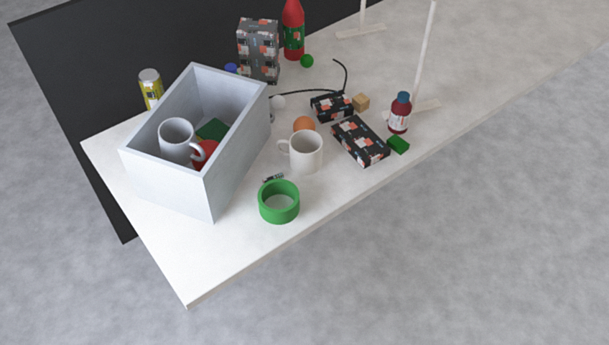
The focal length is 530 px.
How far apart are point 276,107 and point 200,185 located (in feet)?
1.294

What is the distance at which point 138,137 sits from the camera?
1.136 meters

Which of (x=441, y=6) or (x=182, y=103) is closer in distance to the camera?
(x=182, y=103)

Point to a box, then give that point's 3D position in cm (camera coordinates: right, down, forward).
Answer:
(259, 49), at (-11.6, -31.6, 137.4)

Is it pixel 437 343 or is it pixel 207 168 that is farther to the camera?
pixel 437 343

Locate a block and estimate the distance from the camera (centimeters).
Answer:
[398,144], 130.2 centimeters

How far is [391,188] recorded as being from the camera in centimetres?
223.2

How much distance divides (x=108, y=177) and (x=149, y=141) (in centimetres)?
16.8

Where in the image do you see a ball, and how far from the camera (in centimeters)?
(304, 123), 129.9 centimeters

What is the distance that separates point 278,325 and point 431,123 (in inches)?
36.31

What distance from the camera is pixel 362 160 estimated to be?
4.148 ft

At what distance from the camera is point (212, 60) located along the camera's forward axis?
68.73 inches

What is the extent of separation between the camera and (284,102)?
1389mm

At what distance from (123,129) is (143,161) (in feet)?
1.042

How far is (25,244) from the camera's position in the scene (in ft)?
6.797

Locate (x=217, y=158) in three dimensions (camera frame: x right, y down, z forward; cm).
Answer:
(-17.7, -2.9, 108.9)

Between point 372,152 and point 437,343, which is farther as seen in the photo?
point 437,343

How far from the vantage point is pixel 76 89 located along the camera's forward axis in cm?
150.2

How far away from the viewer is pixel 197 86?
51.56 inches

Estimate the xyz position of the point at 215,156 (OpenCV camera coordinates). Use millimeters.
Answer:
(-181, -33, 1082)
